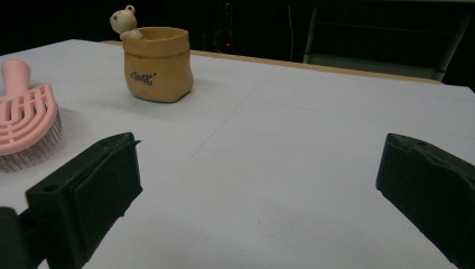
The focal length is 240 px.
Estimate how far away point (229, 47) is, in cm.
207.4
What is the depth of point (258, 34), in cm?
179.1
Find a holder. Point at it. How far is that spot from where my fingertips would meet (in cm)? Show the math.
Where the fingertips would meet: at (256, 148), depth ≈ 11.2 cm
Holder: at (158, 64), depth ≈ 27.6 cm
Forward = object depth - fingertip depth = 27.6 - 11.2 = 16.4 cm
Right of the fingertips ≈ -9.8 cm
Down from the fingertips ≈ -8.6 cm
Distance = sqrt(forward^2 + right^2 + down^2) = sqrt(16.4^2 + (-9.8)^2 + (-8.6)^2) = 21.0 cm
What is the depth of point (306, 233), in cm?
15.3
